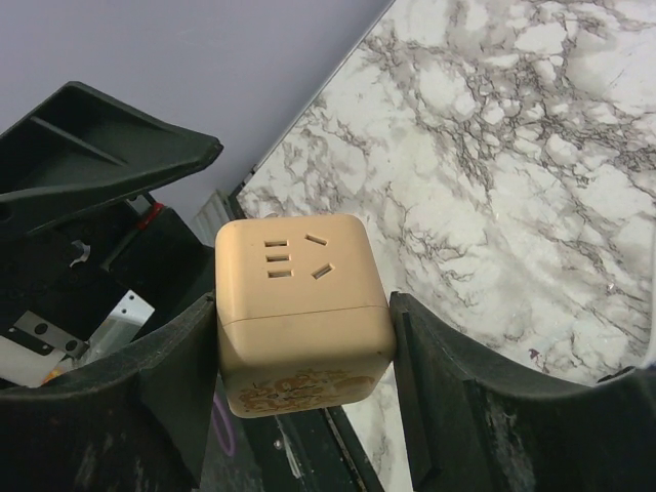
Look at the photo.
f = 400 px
Question: So is the surface at (568, 147) further from the camera than 180 mm, would you say? (yes/no)
Answer: Yes

Question: What is the Euclidean distance between the surface at (214, 27) and the surface at (301, 252)?
Answer: 589 mm

Question: Does the surface at (190, 237) fall at a range of less than 100 mm from the camera? (yes/no)
Answer: No

Question: What's the distance from my viewpoint to the surface at (214, 27)?
Answer: 593 mm

Question: Quick one: the surface at (301, 252) nearer the lens than the surface at (362, 428)? (yes/no)
Answer: Yes

Question: depth of the surface at (292, 132)
Answer: 691 mm

Question: Kindly provide the distance between the surface at (292, 132) and the surface at (362, 428).
Answer: 480 mm

Question: Say the depth of the surface at (170, 142).
Answer: 152 mm

